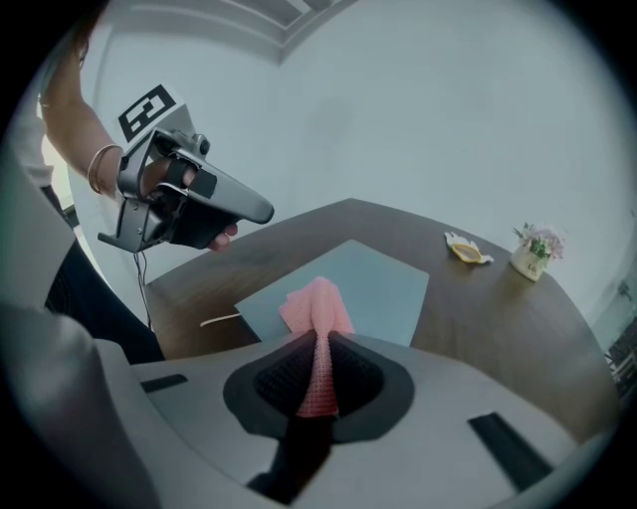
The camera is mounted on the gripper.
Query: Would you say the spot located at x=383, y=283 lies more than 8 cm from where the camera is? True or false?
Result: true
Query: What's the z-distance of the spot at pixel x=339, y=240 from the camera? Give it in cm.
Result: roughly 31.5 cm
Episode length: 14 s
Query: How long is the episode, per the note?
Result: The episode is 14 s long.
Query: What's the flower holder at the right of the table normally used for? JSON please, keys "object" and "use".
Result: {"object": "vase", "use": "holding and displaying flowers"}
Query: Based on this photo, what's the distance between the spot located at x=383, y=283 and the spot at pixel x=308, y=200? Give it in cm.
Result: roughly 80.7 cm
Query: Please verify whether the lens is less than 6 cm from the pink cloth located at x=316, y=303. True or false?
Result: false
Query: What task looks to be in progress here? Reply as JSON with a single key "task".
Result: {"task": "handling a cloth over a table with a gripper"}
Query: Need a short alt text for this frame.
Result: Wrist-camera view of a gripper at a wooden table
